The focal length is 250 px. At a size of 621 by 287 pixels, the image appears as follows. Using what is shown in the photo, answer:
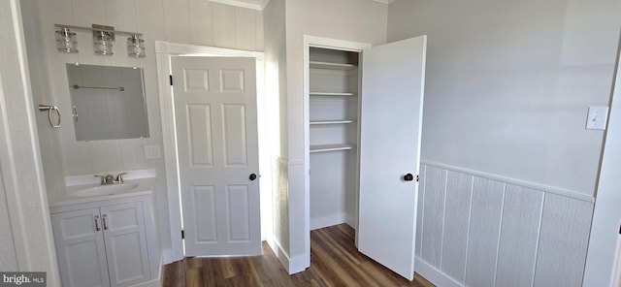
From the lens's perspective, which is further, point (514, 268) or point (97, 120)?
point (97, 120)

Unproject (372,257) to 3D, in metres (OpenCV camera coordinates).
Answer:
(0.60, 1.10, 2.47)

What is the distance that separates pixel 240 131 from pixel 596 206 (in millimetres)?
2421

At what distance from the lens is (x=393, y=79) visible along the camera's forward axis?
82.6 inches

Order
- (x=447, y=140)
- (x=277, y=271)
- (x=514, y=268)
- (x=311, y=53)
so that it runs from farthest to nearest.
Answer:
(x=311, y=53) > (x=277, y=271) > (x=447, y=140) > (x=514, y=268)

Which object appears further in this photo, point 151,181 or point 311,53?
point 311,53

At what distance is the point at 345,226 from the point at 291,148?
159cm

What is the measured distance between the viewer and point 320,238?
117 inches

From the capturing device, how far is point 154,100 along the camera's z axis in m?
2.22

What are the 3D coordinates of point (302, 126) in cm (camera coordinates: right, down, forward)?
(-7, -15, 220)

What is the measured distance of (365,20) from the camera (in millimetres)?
2344

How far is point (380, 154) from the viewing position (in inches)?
89.4

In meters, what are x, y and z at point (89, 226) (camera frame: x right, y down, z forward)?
(-1.53, 0.58, 1.77)

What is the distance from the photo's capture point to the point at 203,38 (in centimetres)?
229

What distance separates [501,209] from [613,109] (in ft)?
2.59

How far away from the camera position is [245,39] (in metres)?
2.44

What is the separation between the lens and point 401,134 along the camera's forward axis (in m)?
2.08

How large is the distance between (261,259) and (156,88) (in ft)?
6.10

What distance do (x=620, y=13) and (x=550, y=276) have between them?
1.42 metres

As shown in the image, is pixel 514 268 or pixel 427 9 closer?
pixel 514 268

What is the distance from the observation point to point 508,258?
1666mm

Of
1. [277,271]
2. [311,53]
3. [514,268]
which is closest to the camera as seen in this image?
[514,268]

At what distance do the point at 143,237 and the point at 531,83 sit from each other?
9.23 feet
